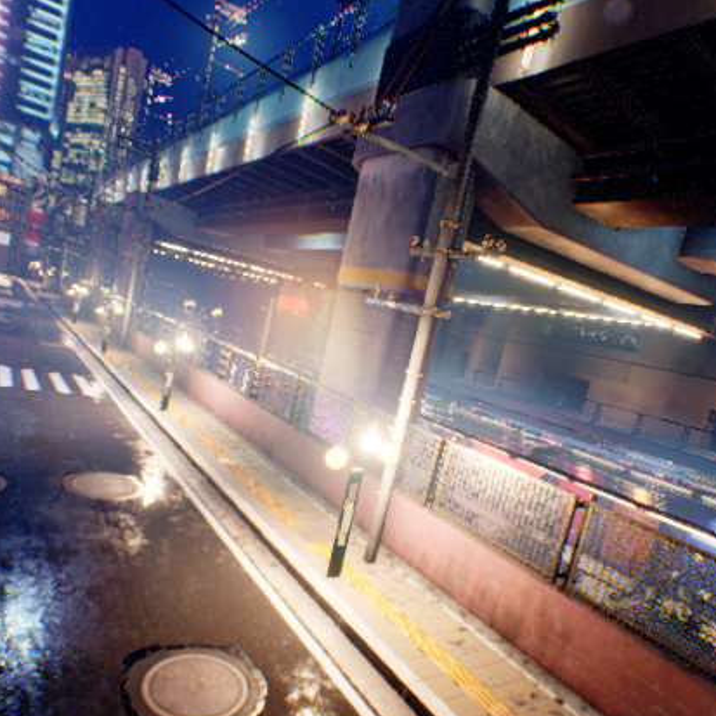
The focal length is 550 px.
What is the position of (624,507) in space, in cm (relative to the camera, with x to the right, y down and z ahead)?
(1427, 807, 2922)

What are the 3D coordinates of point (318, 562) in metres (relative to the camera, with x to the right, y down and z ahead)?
(-0.62, 3.20, 8.37)

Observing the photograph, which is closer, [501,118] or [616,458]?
[501,118]

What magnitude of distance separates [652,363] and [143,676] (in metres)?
53.6

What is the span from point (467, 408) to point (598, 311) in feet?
51.9

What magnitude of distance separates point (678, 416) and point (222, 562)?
49.6 meters

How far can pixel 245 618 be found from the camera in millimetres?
6791

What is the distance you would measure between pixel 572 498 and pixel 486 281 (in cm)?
3400

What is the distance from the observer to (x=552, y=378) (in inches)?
2408

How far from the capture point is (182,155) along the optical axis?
108 feet

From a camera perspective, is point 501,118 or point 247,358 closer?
point 501,118

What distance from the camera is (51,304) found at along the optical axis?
144ft

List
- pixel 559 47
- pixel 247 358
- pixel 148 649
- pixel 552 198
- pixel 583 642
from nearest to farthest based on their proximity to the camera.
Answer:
1. pixel 148 649
2. pixel 583 642
3. pixel 559 47
4. pixel 552 198
5. pixel 247 358

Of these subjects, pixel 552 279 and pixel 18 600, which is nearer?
pixel 18 600

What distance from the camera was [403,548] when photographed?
911 cm

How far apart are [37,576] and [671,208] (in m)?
14.3

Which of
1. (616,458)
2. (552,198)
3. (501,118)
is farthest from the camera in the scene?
(616,458)

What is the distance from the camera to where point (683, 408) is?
47.6 m

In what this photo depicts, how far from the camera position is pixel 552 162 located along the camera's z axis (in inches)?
547

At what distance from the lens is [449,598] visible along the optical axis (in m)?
8.04

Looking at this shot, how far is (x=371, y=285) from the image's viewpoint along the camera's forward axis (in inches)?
549

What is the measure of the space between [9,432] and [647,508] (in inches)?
633

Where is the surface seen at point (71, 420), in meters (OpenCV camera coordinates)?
(-7.23, 1.63, 13.88)
